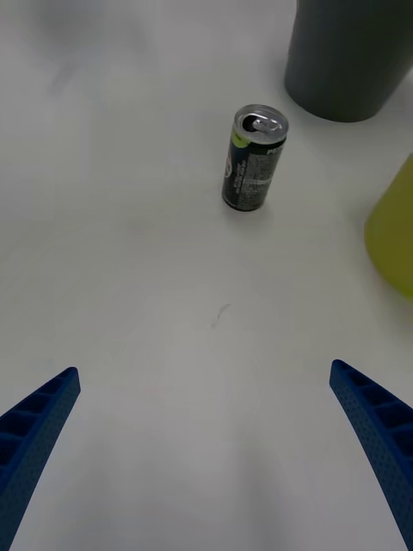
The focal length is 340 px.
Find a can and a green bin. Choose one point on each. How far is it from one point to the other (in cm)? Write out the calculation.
Can: pixel (254, 158), depth ≈ 31.7 cm
Green bin: pixel (394, 232), depth ≈ 32.8 cm
Offset in the image plane ≈ 15.4 cm
Depth offset = 32.8 - 31.7 = 1.1 cm
Distance = √(offset in the image plane² + depth offset²) = √(15.4² + 1.1²) = 15.4 cm
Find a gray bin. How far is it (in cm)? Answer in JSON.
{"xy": [348, 59], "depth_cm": 40.2}
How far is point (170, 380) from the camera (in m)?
0.290
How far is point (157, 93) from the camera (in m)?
0.468
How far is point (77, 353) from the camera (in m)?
0.292
